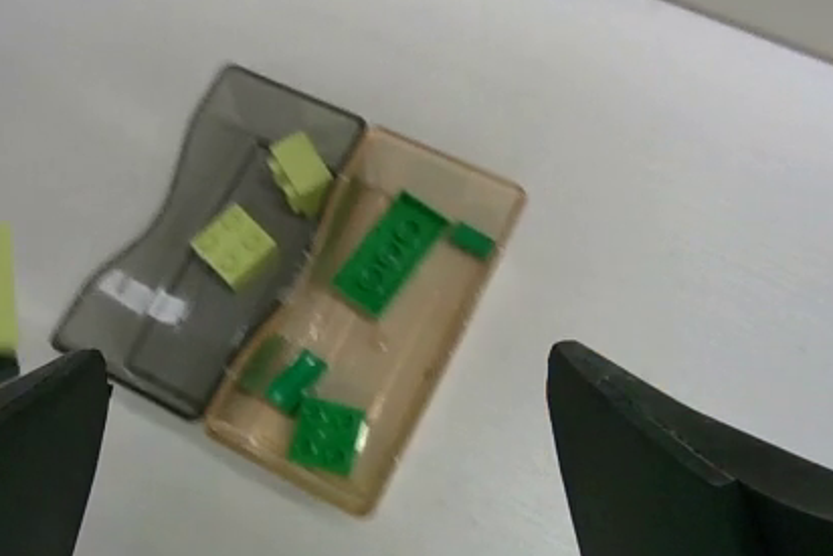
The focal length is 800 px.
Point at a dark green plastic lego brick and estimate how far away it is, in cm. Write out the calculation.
Location: (379, 267)
Opposite edges: (351, 303), (426, 207)
Size in pixels = sqrt((426 - 351)^2 + (303 - 207)^2) = 122 px
True size: about 6.3 cm
Depth = focal length * true size / size in pixels = 800 * 6.3 / 122 = 41.3 cm
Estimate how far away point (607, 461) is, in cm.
11.4
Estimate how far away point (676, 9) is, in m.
0.455
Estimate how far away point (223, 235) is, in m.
0.406
